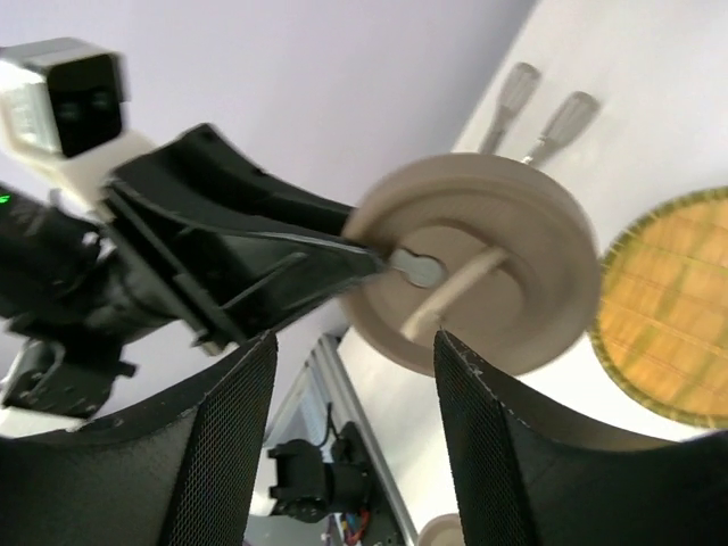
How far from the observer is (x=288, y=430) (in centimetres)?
86.8

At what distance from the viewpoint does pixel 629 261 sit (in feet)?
1.26

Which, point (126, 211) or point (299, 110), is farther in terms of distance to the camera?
point (299, 110)

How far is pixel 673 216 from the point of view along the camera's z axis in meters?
0.36

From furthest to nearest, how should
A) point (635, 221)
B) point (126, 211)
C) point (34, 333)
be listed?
point (635, 221)
point (34, 333)
point (126, 211)

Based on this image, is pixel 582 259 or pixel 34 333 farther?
pixel 34 333

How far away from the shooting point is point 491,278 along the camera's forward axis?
0.629 feet

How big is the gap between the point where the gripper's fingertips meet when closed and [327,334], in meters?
0.71

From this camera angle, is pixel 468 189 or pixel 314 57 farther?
pixel 314 57

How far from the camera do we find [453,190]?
173 millimetres

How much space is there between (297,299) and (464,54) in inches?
23.63

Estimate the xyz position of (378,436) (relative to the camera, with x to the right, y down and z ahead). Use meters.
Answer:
(0.021, 0.229, 0.639)

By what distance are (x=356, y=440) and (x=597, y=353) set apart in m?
0.39

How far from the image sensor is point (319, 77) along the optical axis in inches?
24.38

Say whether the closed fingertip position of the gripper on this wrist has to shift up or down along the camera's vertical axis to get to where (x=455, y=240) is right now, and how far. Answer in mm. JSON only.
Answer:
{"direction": "up", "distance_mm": 35}

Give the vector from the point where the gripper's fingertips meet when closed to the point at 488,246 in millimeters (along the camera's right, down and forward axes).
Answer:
(55, -33, 35)

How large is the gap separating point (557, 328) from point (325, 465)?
0.47 m

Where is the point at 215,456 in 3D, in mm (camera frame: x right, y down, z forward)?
(-29, 35, 86)

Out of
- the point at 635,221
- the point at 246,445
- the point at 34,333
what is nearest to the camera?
the point at 246,445

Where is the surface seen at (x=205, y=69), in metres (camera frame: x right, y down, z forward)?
(-0.205, -0.267, 0.570)

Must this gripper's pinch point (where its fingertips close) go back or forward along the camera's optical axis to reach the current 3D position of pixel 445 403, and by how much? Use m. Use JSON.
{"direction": "back", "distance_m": 0.020}

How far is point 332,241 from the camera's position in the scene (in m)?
0.19

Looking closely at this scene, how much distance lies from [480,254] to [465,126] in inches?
23.55

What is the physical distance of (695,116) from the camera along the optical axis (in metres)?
0.38

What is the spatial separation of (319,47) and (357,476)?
1.905 feet

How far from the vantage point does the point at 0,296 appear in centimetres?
23.2

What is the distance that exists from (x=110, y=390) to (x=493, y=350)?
0.25 meters
